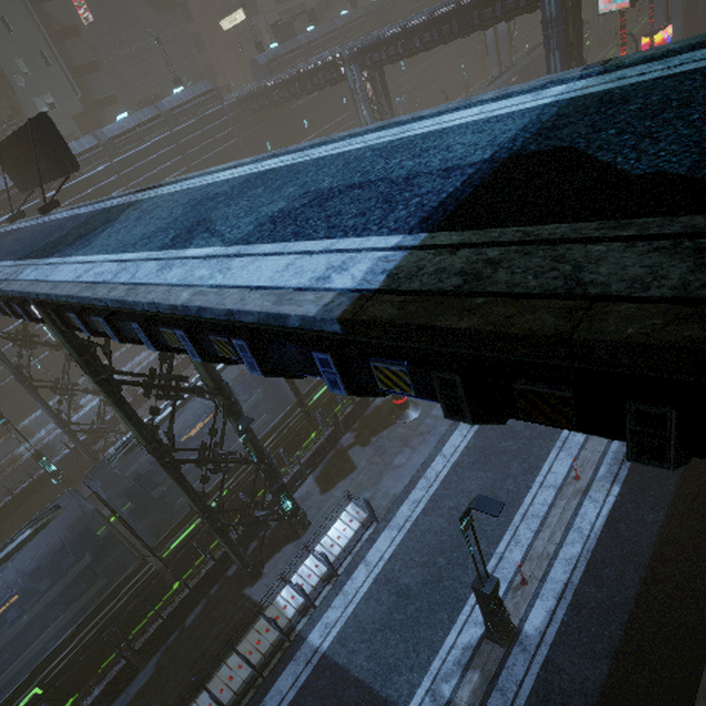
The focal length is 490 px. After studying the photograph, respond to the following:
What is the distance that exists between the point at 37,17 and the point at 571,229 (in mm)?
56837

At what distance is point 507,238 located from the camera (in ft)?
10.5

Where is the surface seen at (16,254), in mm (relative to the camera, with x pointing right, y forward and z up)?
(-8383, 11701, 2439)

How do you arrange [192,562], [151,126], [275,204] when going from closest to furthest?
1. [275,204]
2. [192,562]
3. [151,126]

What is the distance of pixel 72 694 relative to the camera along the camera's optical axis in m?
14.6

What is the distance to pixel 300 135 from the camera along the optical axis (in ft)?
166

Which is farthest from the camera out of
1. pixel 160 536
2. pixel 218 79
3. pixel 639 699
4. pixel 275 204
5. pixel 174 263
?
pixel 218 79

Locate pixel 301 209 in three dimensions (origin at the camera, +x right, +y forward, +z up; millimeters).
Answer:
(-587, 5469, 1552)

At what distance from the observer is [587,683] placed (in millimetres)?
11215

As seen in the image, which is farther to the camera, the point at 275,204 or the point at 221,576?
the point at 221,576

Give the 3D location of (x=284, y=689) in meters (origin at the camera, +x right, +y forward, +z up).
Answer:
(-1.92, 12.92, -9.39)

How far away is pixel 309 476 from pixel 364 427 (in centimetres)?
322

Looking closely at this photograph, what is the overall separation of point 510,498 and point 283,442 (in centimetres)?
912

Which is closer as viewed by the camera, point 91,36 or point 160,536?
point 160,536

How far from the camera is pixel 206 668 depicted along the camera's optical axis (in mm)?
14073

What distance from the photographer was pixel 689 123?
3676 millimetres

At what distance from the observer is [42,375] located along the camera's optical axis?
3427cm

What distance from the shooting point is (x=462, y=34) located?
31686mm

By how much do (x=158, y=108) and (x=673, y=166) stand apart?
44928 millimetres

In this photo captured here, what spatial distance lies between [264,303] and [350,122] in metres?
57.5

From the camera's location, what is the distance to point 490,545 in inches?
581

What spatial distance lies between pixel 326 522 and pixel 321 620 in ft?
11.9

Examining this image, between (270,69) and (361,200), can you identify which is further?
(270,69)
